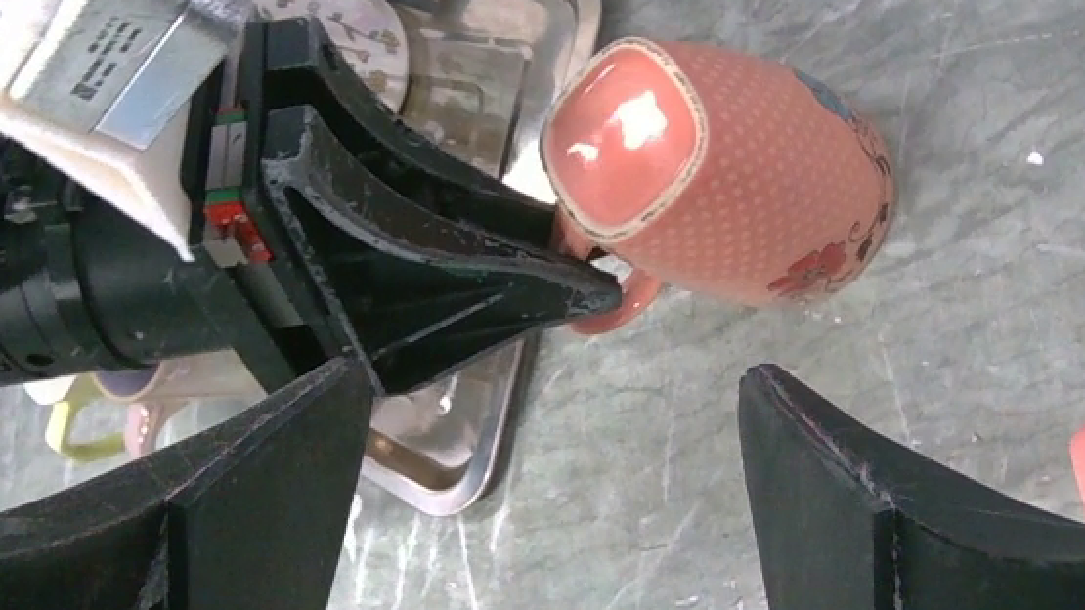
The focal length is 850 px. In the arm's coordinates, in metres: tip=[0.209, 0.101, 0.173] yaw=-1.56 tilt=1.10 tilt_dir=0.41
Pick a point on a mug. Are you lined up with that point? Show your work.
Mug: pixel (718, 167)
Where the gripper would land if it went straight down: (876, 366)
Error right in the picture ≈ -0.006 m
Error up in the picture ≈ 0.051 m
Picture right, in the arm's axes = (cos(yaw), sin(yaw)) = (cos(-1.56), sin(-1.56)) = (0.011, -1.000)
Picture up, in the arm's axes = (-sin(yaw), cos(yaw)) = (1.000, 0.011)
Move = error right × picture right + error up × picture up = -0.006 × (0.011, -1.000) + 0.051 × (1.000, 0.011) = (0.051, 0.007) m
New position = tip + move = (0.209, 0.101) + (0.051, 0.007) = (0.260, 0.108) m
Length of the move = √(0.051² + 0.007²) = 0.051 m
Lined up (within 0.02 m)? 0.051 ≥ 0.02, so no
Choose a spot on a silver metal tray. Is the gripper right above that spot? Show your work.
Silver metal tray: pixel (493, 0)
Where the gripper would land if it went straight down: (876, 366)
Error right in the picture ≈ -0.171 m
Error up in the picture ≈ 0.168 m
Picture right, in the arm's axes = (cos(yaw), sin(yaw)) = (cos(-1.56), sin(-1.56)) = (0.011, -1.000)
Picture up, in the arm's axes = (-sin(yaw), cos(yaw)) = (1.000, 0.011)
Move = error right × picture right + error up × picture up = -0.171 × (0.011, -1.000) + 0.168 × (1.000, 0.011) = (0.166, 0.173) m
New position = tip + move = (0.209, 0.101) + (0.166, 0.173) = (0.375, 0.274) m
Length of the move = √(0.166² + 0.173²) = 0.240 m
Lined up (within 0.02 m)? 0.240 ≥ 0.02, so no
